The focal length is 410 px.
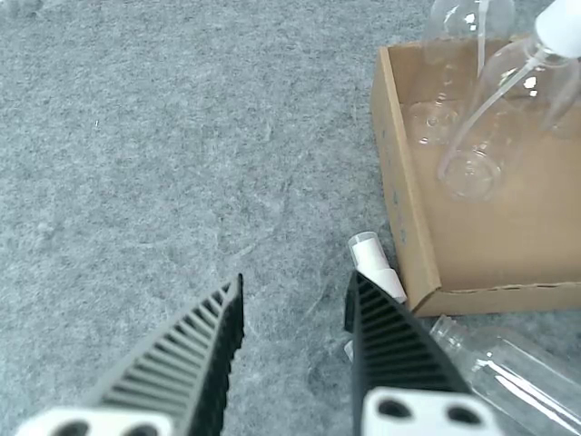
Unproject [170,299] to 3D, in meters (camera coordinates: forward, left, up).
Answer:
(0.238, 0.069, -0.046)

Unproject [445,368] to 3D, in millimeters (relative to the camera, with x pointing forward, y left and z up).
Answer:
(87, -33, -31)

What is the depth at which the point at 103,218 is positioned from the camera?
0.27 m

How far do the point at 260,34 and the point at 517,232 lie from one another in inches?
9.56

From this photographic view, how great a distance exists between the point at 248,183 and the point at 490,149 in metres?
0.16

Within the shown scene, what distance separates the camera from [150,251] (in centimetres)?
25.2

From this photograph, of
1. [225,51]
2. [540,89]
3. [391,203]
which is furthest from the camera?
[225,51]

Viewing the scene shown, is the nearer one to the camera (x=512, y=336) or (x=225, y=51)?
(x=512, y=336)

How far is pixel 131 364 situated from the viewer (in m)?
0.09

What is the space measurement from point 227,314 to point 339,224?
0.507 feet

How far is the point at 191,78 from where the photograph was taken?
0.32 meters

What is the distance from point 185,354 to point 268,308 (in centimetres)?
14.1

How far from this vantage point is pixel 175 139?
0.955 ft

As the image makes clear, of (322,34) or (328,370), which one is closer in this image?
(328,370)

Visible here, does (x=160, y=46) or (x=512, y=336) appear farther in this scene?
(x=160, y=46)

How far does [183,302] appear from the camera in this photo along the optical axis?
23.6cm

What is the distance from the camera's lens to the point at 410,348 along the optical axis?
0.09 m

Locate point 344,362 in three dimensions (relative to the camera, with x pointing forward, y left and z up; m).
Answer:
(0.217, -0.029, -0.076)

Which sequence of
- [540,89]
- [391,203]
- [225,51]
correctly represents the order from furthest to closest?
[225,51]
[391,203]
[540,89]

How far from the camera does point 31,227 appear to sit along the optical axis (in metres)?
0.27

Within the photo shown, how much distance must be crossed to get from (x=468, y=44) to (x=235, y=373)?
0.697 ft

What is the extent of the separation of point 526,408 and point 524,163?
5.82 inches

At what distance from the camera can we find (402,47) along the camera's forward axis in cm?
24.6
